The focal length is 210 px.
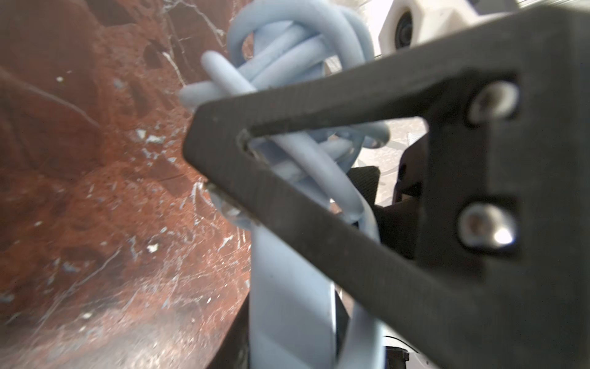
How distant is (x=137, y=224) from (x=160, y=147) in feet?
0.174

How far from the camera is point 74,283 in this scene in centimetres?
10.5

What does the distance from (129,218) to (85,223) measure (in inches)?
0.80

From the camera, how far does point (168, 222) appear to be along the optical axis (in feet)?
0.496

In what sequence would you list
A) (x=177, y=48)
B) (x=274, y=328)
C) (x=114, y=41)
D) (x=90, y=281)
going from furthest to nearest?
(x=177, y=48), (x=114, y=41), (x=90, y=281), (x=274, y=328)

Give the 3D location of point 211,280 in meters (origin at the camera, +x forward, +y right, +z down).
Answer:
(0.179, -0.071, 0.079)

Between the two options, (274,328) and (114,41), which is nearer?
(274,328)

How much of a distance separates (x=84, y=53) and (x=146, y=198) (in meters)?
0.085

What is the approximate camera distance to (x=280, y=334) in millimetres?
62

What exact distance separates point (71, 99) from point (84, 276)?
0.294ft

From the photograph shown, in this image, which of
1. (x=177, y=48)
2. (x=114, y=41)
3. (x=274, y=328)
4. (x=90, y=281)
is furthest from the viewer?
(x=177, y=48)

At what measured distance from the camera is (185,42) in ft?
0.601

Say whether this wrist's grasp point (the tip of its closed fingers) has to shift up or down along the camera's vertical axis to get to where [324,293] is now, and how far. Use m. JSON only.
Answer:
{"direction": "up", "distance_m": 0.019}

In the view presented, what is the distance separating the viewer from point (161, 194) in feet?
0.490

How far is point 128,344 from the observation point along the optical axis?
0.122m

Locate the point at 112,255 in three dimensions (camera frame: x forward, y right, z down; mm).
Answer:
(120, -106, 39)

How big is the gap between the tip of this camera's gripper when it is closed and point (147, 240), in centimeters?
10.7

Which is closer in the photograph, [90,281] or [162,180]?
[90,281]

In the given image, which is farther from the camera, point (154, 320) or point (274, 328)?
point (154, 320)

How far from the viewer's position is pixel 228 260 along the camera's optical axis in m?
0.198

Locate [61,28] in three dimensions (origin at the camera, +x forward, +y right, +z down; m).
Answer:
(0.112, -0.126, -0.079)

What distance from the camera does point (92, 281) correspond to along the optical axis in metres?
0.111

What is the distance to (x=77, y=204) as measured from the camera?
0.359ft

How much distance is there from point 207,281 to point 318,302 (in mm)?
145

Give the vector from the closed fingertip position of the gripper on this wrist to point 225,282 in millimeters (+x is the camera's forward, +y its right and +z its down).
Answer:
(97, -64, 36)

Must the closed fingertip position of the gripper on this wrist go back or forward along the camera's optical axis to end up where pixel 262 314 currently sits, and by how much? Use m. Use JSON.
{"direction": "back", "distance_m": 0.032}
